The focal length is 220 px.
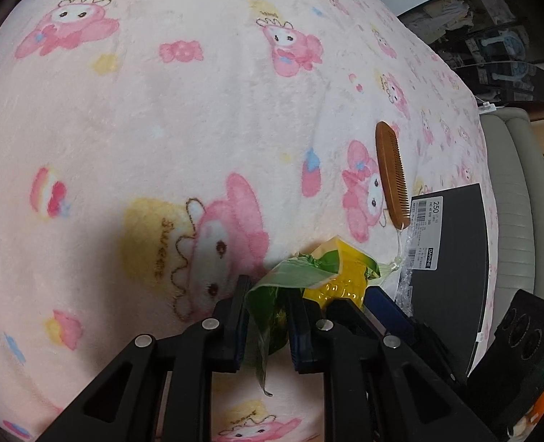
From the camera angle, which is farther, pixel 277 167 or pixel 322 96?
pixel 322 96

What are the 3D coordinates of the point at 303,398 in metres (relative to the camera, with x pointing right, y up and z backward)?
(0.028, -0.150, -0.143)

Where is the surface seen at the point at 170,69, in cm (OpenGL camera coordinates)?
(-5.8, 9.0, -9.8)

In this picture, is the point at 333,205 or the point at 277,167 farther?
the point at 333,205

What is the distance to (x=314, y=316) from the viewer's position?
3.29 inches

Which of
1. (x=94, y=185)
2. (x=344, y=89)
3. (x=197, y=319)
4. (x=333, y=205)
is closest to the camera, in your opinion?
(x=94, y=185)

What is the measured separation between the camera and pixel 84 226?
7.4 cm

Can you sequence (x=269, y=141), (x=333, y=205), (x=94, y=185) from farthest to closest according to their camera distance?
(x=333, y=205) → (x=269, y=141) → (x=94, y=185)

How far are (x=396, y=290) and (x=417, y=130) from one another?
26.0cm

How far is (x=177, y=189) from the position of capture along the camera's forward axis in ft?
0.33

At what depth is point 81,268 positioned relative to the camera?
7.2cm

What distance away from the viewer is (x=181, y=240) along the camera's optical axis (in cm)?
10.1

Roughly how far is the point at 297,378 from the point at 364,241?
12.5cm

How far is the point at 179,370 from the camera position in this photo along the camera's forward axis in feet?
0.17

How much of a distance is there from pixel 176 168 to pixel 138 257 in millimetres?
47

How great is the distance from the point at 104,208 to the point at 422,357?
0.22m

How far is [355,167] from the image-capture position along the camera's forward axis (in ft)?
0.59

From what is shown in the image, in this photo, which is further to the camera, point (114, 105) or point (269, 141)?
point (269, 141)

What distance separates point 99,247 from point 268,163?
0.10 m

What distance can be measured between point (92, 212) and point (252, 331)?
106 mm

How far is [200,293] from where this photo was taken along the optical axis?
10.4 cm

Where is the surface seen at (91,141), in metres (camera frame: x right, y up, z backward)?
(-0.086, 0.039, -0.076)

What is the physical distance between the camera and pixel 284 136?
14.1cm
